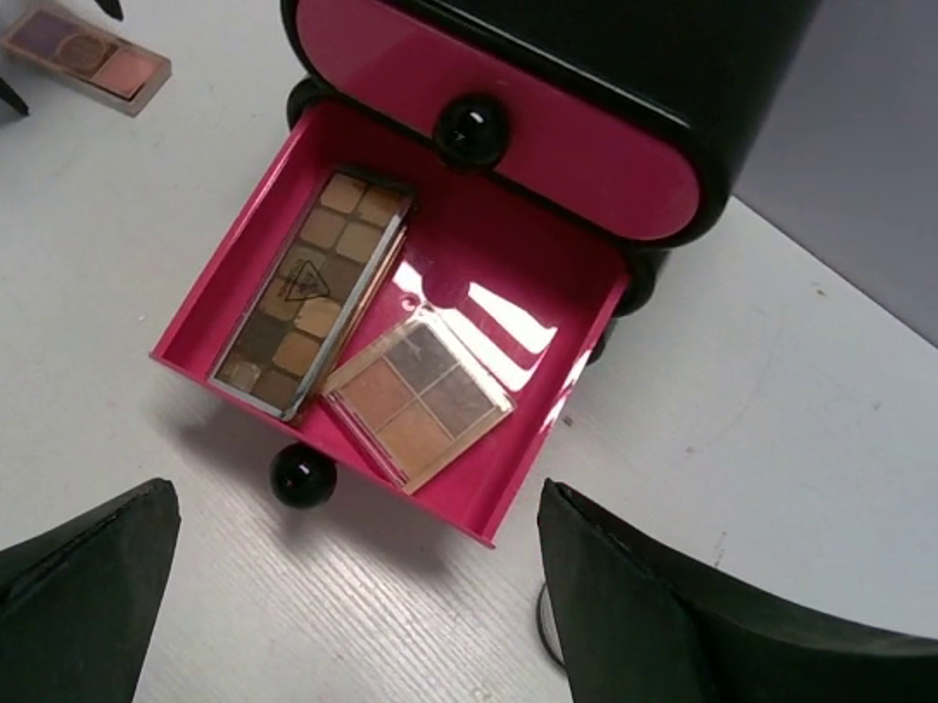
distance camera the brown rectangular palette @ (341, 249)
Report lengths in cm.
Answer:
About 32.8 cm
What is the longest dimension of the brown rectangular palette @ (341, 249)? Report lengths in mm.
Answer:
About 127 mm
